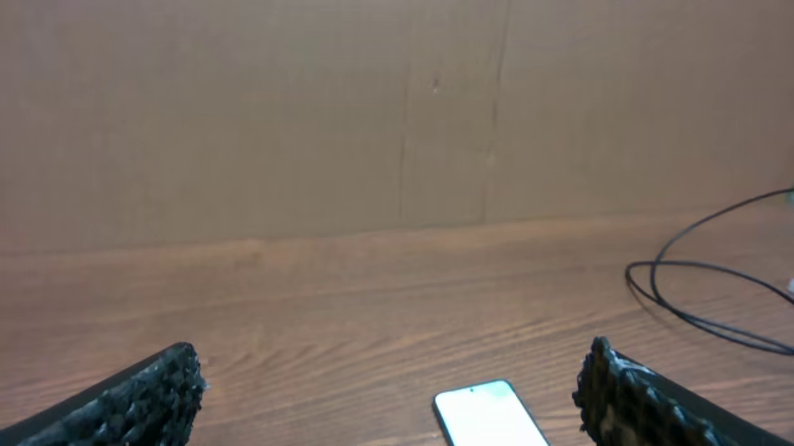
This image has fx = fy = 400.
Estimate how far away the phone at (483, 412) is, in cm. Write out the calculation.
Real span ≈ 7.9 cm
Opposite edges: (436, 412), (527, 412)
Span in pixels = 527 - 436 = 91 px
Distance from the camera = focal length * real span / span in pixels = 400 * 7.9 / 91 = 34.7 cm
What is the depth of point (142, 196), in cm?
57.3
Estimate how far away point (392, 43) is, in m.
0.558
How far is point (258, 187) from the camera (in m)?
0.602
